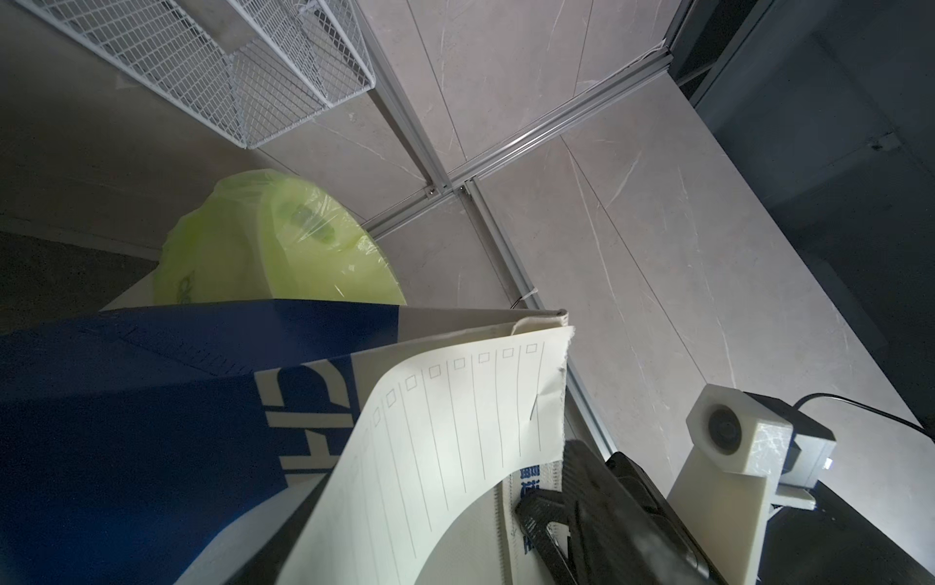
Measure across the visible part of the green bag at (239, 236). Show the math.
Real size ≈ 21.2 cm
Endpoints: (167, 236), (369, 237)
Size in the image = √((369 − 167)² + (237 − 236)²) = 202 px
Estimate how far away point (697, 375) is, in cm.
60.2
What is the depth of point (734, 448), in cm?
15.3
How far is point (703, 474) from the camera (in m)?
0.17
